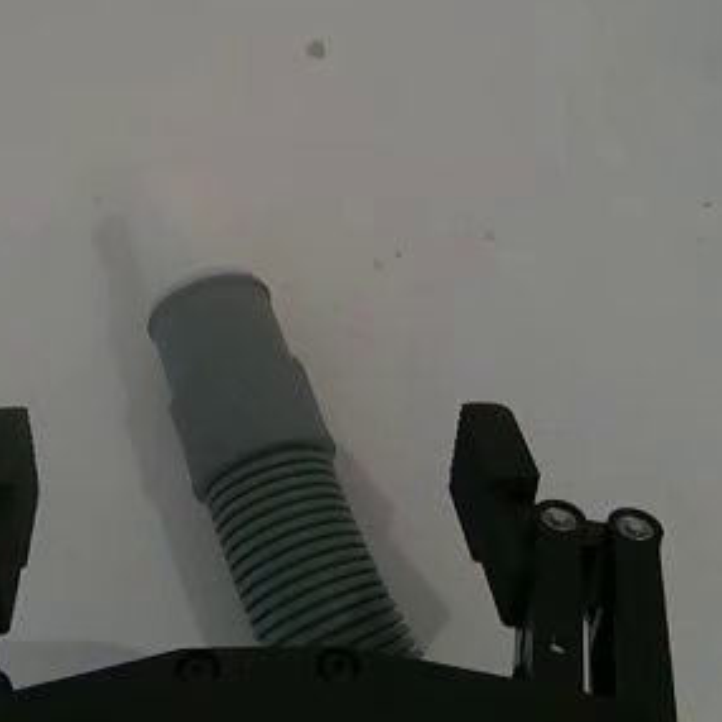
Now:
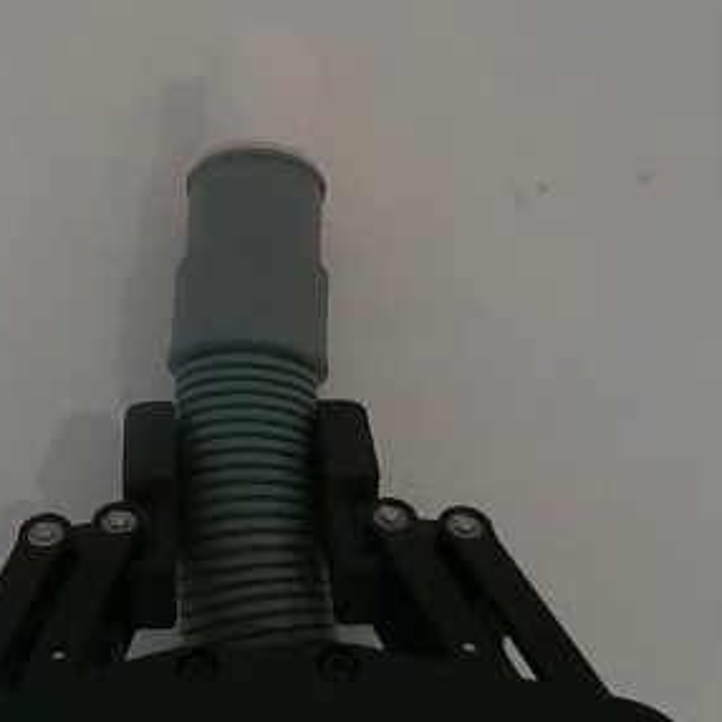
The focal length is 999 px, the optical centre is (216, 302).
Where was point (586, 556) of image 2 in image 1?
[454, 583]
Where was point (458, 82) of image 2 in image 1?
[321, 166]
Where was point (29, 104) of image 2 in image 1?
out of view
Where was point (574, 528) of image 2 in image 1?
[442, 559]
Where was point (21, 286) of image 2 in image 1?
out of view
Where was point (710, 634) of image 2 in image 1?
hidden
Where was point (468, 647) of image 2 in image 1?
on the gripper
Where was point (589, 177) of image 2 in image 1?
[441, 240]
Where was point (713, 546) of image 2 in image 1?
hidden
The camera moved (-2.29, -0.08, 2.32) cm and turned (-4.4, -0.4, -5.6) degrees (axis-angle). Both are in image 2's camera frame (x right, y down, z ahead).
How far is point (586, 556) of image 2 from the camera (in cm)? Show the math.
Same point in image 1: (454, 583)
Lens distortion: small
With the camera's turn undone = (454, 583) rotated by (4.4, 0.4, 5.6) degrees = (432, 524)
Parallax in x = 432 - 586 = -154 px
Pixels from centre = 432 - 216 = 216 px
Depth = (focal length * move right - pixels from centre * move ahead) / parallax = (999 * (-2.29) - 216 * 2.32) / (-154) = (-2287.71 - 501.12) / (-154) = -2788.83 / (-154) = 18.1 cm
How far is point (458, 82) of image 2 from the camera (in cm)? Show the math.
Same point in image 1: (321, 166)
Lens distortion: small
With the camera's turn undone = (321, 166) rotated by (4.4, 0.4, 5.6) degrees = (346, 98)
Parallax in x = 346 - 458 = -112 px
Pixels from centre = 346 - 216 = 130 px
Depth = (focal length * move right - pixels from centre * move ahead) / parallax = (999 * (-2.29) - 130 * 2.32) / (-112) = (-2287.71 - 301.6) / (-112) = -2589.31 / (-112) = 23.1 cm
